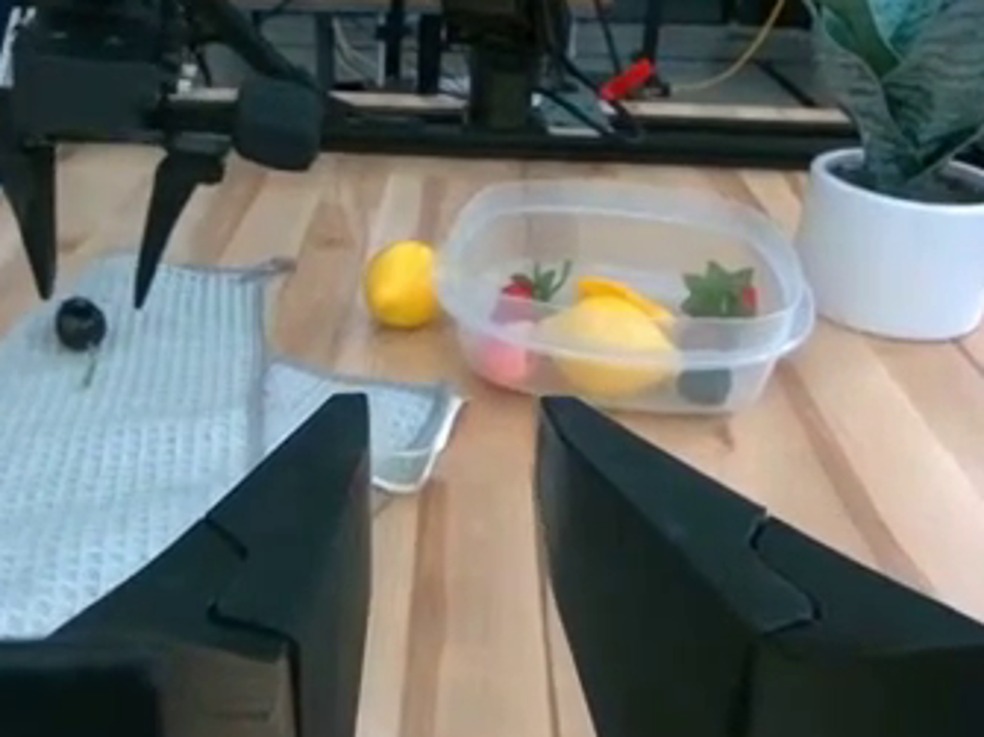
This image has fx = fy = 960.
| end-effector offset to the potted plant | Right 23.0 cm, up 1.4 cm, forward 34.0 cm. |
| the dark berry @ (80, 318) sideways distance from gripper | Left 15.5 cm. |
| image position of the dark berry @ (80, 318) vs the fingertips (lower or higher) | Higher. |
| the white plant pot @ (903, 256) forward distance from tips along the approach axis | 34.5 cm. |
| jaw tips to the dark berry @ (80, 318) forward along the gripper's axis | 31.8 cm. |
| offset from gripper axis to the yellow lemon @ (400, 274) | Left 0.4 cm, down 11.0 cm. |
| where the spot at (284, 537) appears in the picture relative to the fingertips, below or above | Below. |
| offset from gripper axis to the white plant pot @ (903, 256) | Right 24.2 cm, down 10.1 cm. |
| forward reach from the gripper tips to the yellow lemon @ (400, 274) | 34.4 cm. |
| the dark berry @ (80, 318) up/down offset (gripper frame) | Down 12.2 cm. |
